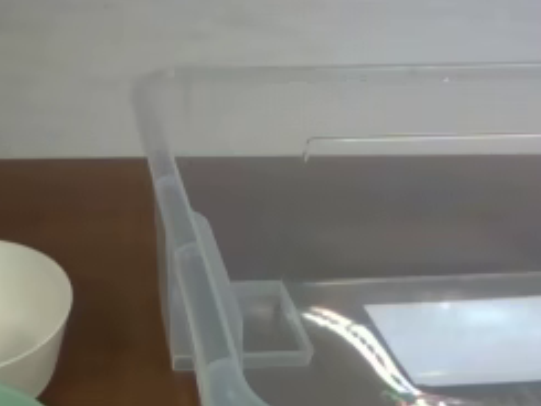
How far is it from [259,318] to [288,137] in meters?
0.10

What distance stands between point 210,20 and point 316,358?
12.22 inches

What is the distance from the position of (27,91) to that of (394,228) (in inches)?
12.68

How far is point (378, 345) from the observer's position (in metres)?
0.41

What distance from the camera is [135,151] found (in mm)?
626

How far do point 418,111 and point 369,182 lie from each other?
0.05m

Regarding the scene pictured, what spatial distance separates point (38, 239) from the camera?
0.48 meters

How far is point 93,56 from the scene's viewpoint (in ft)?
1.91

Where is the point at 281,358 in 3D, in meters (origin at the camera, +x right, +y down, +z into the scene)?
(0.005, 0.083, 0.389)

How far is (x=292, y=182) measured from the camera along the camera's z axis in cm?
42.3

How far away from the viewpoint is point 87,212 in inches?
20.55

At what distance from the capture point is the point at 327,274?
18.13 inches

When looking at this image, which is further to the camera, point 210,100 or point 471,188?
point 471,188

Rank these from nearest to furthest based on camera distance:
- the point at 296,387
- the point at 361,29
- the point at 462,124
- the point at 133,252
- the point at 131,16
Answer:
the point at 296,387, the point at 462,124, the point at 133,252, the point at 131,16, the point at 361,29

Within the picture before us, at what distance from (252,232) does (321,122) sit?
0.07 metres

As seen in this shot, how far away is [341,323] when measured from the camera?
424 millimetres

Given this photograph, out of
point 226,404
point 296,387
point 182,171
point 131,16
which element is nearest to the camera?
point 226,404

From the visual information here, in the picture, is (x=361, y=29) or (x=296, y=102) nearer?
(x=296, y=102)

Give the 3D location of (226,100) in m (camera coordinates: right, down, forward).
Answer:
(-0.025, -0.055, 0.393)

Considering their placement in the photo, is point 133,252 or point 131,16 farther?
point 131,16

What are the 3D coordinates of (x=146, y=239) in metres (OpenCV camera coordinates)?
(-0.086, 0.025, 0.496)

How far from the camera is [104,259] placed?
0.47 metres

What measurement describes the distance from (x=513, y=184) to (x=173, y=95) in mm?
210
